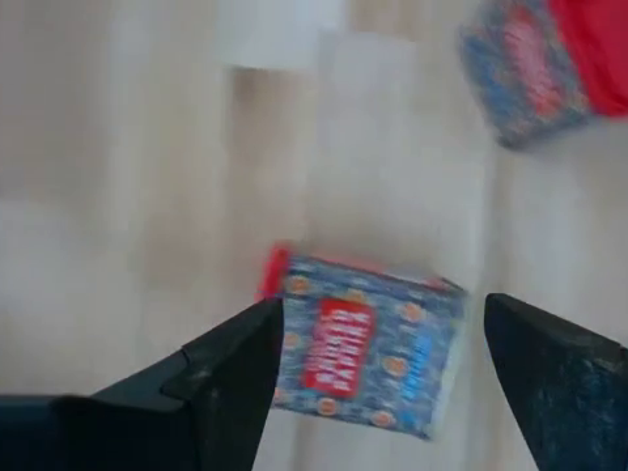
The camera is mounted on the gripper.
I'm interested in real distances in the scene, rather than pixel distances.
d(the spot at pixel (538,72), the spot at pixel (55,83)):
21.1 centimetres
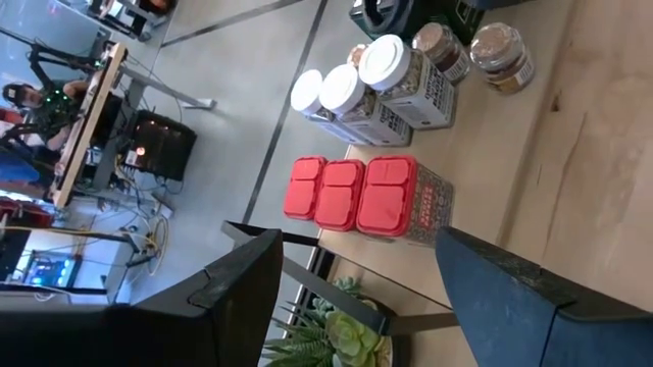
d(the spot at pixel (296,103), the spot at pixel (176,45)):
471.8 centimetres
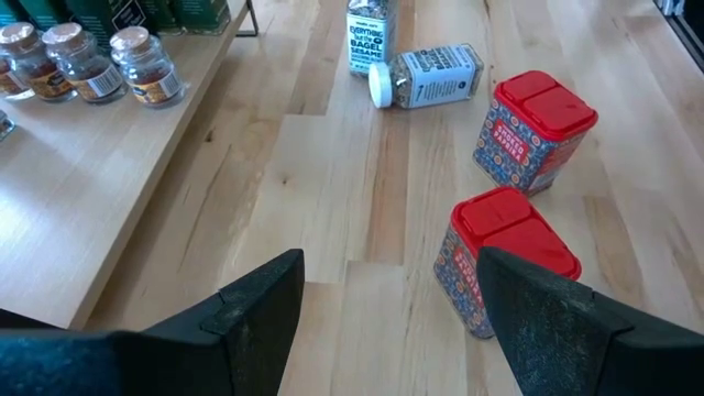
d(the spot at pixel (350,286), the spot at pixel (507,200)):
12.9 centimetres
